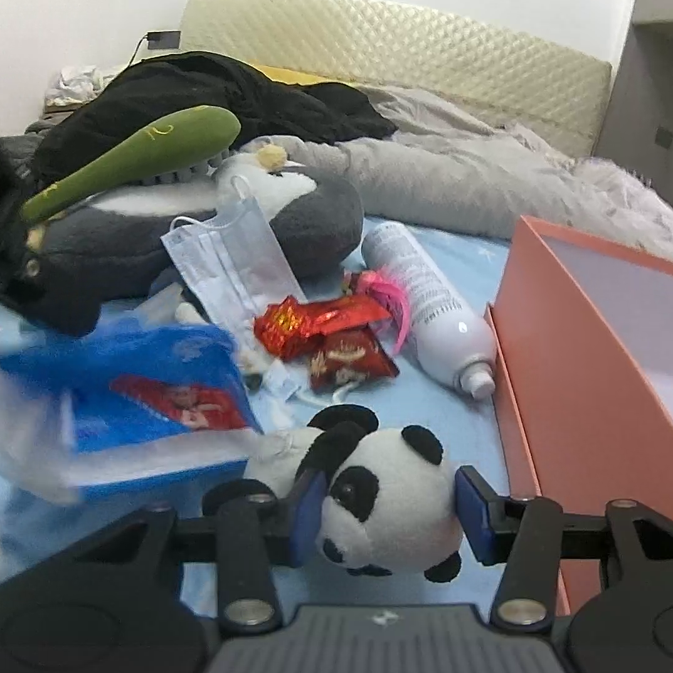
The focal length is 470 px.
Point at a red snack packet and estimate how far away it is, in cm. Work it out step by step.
Pixel: (349, 356)
Edge pixels: (310, 365), (383, 350)
Span in pixels = sqrt((383 - 310)^2 + (365 - 350)^2) = 75 px
Actual span: about 5.4 cm
Depth = focal length * actual span / span in pixels = 470 * 5.4 / 75 = 33.8 cm
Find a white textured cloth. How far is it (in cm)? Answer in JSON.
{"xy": [450, 172], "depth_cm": 60.4}
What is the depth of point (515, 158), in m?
0.869
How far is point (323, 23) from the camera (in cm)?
148.4
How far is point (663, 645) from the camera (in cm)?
4.4
